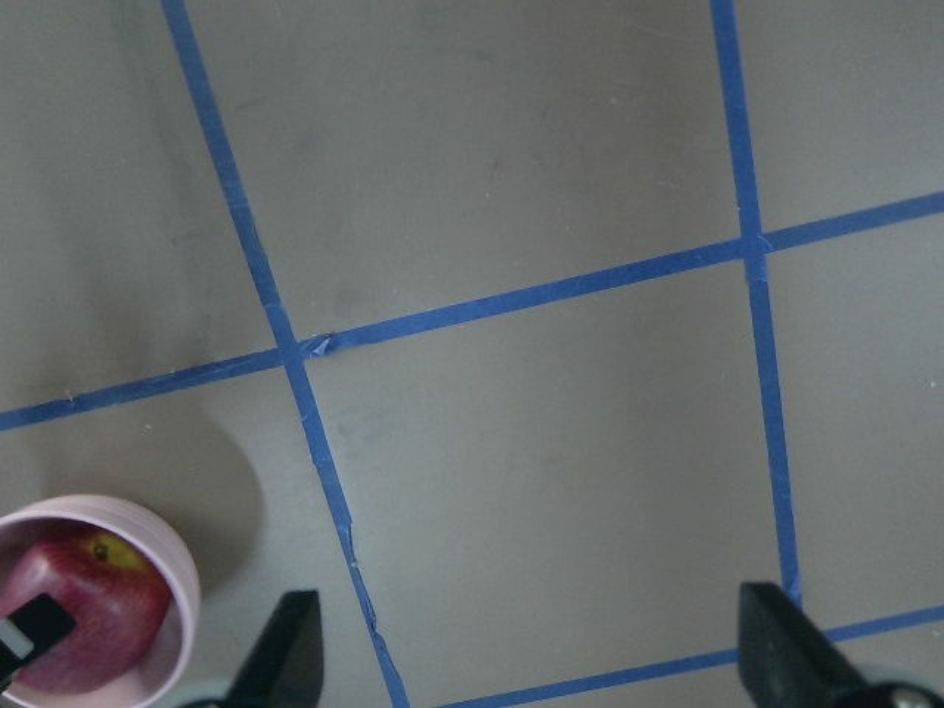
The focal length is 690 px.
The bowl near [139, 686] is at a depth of 33.9 centimetres.
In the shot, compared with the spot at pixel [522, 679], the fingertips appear higher.
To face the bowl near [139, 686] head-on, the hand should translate 18.0 centimetres left and 12.5 centimetres down.
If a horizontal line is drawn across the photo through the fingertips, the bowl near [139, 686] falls below it.
